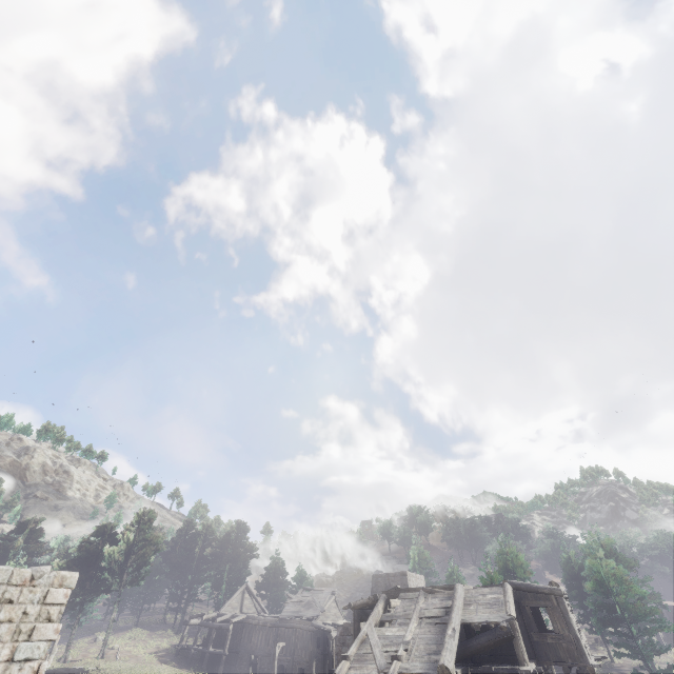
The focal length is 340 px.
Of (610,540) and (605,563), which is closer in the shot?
(605,563)

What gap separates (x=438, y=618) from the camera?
1638 centimetres

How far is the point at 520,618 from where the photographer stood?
16516 mm

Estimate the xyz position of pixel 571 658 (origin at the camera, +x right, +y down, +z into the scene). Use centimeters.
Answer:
(1054, 1448, 1516)

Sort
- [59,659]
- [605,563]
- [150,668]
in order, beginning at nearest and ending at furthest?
[150,668], [605,563], [59,659]

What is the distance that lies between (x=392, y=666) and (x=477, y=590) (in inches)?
254

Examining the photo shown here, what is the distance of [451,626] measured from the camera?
15.2 m

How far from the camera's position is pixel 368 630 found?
16.8 m

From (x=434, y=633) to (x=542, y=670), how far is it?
4.58 m

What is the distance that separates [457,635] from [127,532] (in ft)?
134

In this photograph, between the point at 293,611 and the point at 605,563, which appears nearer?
the point at 605,563

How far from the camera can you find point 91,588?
119 feet

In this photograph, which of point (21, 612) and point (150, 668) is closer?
point (21, 612)

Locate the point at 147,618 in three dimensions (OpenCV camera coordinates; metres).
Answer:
(-33.59, 50.05, 59.88)

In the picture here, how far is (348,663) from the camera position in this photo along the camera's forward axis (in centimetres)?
1509

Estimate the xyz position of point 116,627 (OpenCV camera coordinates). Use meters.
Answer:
(-34.47, 45.33, 52.66)

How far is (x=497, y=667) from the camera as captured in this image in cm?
1457

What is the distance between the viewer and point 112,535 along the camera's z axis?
40.9 meters

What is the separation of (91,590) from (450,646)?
1669 inches

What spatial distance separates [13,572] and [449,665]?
15421 millimetres

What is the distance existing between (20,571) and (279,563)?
71.6 metres

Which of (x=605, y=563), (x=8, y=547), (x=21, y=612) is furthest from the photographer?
(x=8, y=547)

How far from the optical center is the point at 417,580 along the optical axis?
3788 cm
